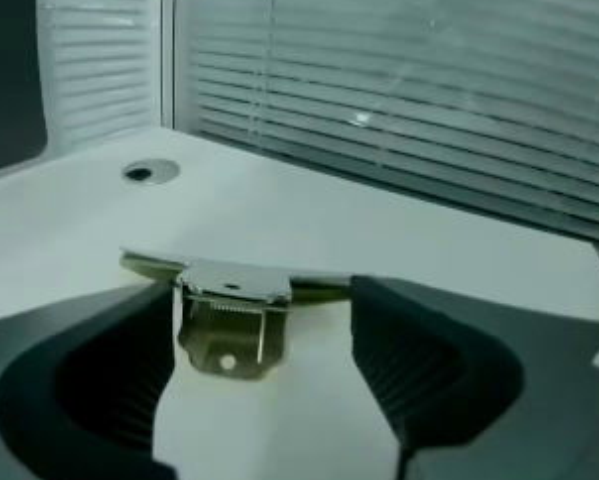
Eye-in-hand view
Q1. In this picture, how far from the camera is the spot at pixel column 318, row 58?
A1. Approx. 35 cm.

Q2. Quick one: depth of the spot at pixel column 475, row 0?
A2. Approx. 24 cm.

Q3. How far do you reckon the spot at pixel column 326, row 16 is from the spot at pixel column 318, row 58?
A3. Approx. 6 cm.

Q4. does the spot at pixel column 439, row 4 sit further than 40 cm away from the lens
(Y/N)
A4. N.

